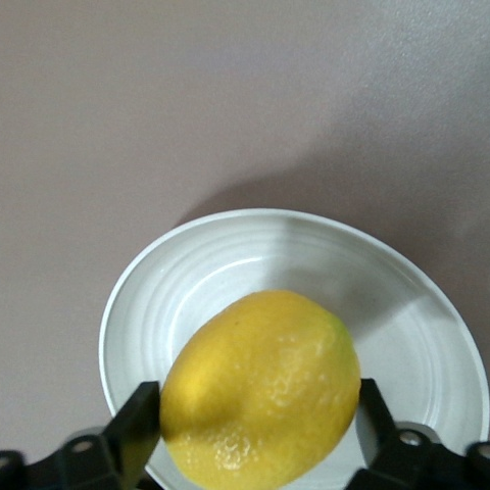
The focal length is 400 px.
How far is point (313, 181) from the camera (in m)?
0.185
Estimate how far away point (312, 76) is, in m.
0.172
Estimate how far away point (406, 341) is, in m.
0.188
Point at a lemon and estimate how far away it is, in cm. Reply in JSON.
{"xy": [260, 388], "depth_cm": 11.7}
